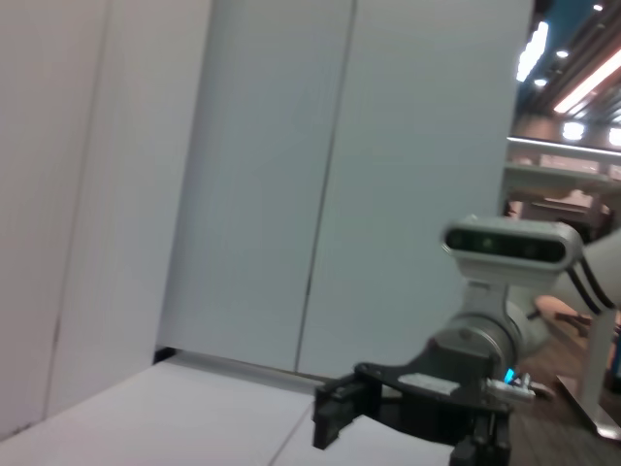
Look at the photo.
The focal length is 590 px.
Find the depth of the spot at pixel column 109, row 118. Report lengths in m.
0.842 metres.
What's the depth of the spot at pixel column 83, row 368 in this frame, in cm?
89.9 centimetres.
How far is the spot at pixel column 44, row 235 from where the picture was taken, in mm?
766 millimetres.
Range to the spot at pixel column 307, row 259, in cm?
107.3 centimetres.
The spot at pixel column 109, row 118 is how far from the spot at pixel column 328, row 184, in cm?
39.0 centimetres.
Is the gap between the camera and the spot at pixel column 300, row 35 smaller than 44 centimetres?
No.
